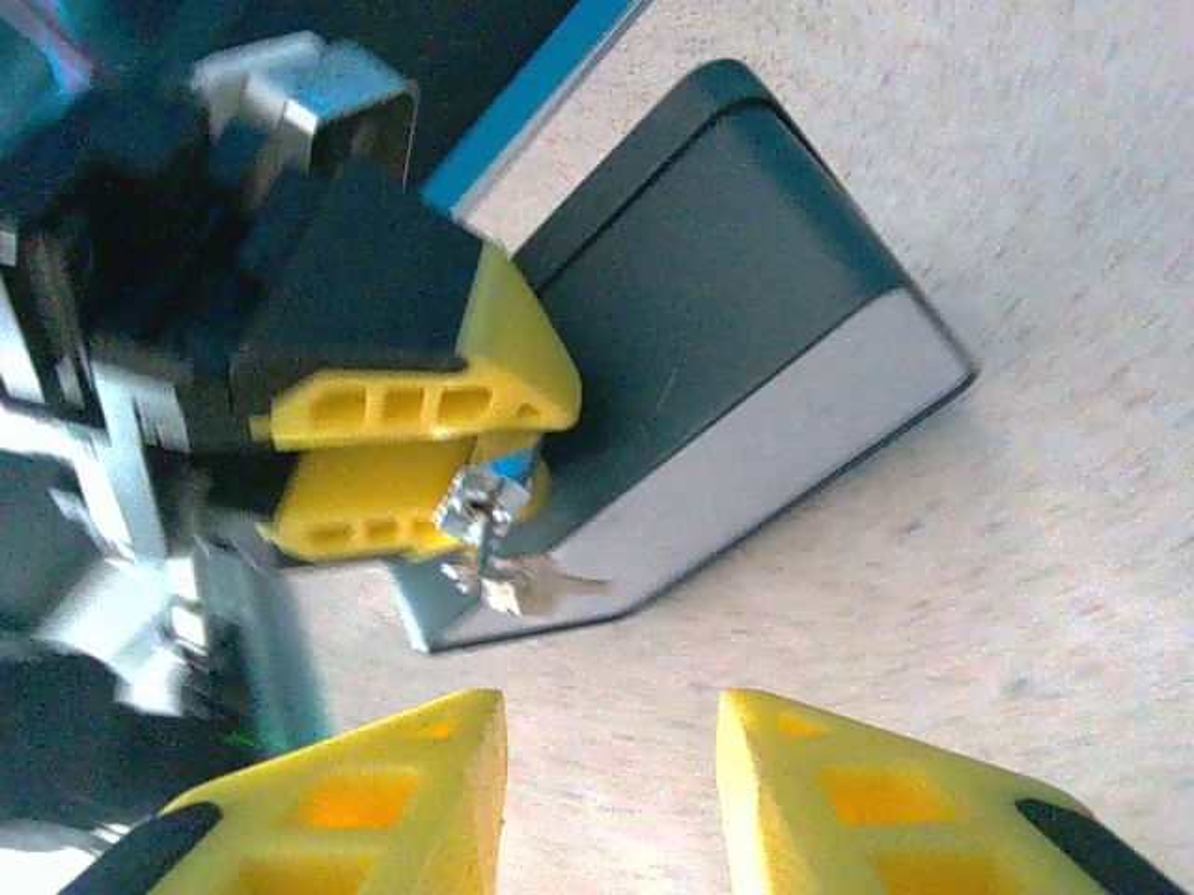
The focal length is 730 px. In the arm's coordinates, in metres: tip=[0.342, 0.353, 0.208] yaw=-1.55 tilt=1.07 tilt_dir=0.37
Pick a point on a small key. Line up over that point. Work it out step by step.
Small key: at (532, 586)
Where the gripper would land: (924, 803)
Error right in the picture ~ -0.051 m
Error up in the picture ~ 0.042 m
Picture right, in the arm's axes = (cos(yaw), sin(yaw)) = (cos(-1.55), sin(-1.55)) = (0.021, -1.000)
Picture up, in the arm's axes = (-sin(yaw), cos(yaw)) = (1.000, 0.021)
Move = error right * picture right + error up * picture up = -0.051 * (0.021, -1.000) + 0.042 * (1.000, 0.021) = (0.041, 0.052) m
Goal = tip + move = (0.342, 0.353) + (0.041, 0.052) = (0.383, 0.405) m
Length of the move = sqrt(0.041**2 + 0.052**2) = 0.066 m
Lined up to begin with (within 0.02 m)? 0.066 >= 0.02, so no
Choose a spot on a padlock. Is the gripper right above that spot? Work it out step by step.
Padlock: at (474, 508)
Where the gripper would land: (924, 803)
Error right in the picture ~ -0.051 m
Error up in the picture ~ 0.054 m
Picture right, in the arm's axes = (cos(yaw), sin(yaw)) = (cos(-1.55), sin(-1.55)) = (0.021, -1.000)
Picture up, in the arm's axes = (-sin(yaw), cos(yaw)) = (1.000, 0.021)
Move = error right * picture right + error up * picture up = -0.051 * (0.021, -1.000) + 0.054 * (1.000, 0.021) = (0.053, 0.052) m
Goal = tip + move = (0.342, 0.353) + (0.053, 0.052) = (0.395, 0.405) m
Length of the move = sqrt(0.053**2 + 0.052**2) = 0.074 m
Lined up (within 0.02 m)? 0.074 >= 0.02, so no
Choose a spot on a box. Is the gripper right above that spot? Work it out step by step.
Box: at (747, 317)
Where the gripper would land: (924, 803)
Error right in the picture ~ 0.011 m (measured parallel to the ground, though from here the point appears left of the landing spot)
Error up in the picture ~ 0.091 m
Picture right, in the arm's axes = (cos(yaw), sin(yaw)) = (cos(-1.55), sin(-1.55)) = (0.021, -1.000)
Picture up, in the arm's axes = (-sin(yaw), cos(yaw)) = (1.000, 0.021)
Move = error right * picture right + error up * picture up = 0.011 * (0.021, -1.000) + 0.091 * (1.000, 0.021) = (0.091, -0.009) m
Goal = tip + move = (0.342, 0.353) + (0.091, -0.009) = (0.433, 0.344) m
Length of the move = sqrt(0.091**2 + (-0.009)**2) = 0.091 m
Lined up (within 0.02 m)? 0.091 >= 0.02, so no
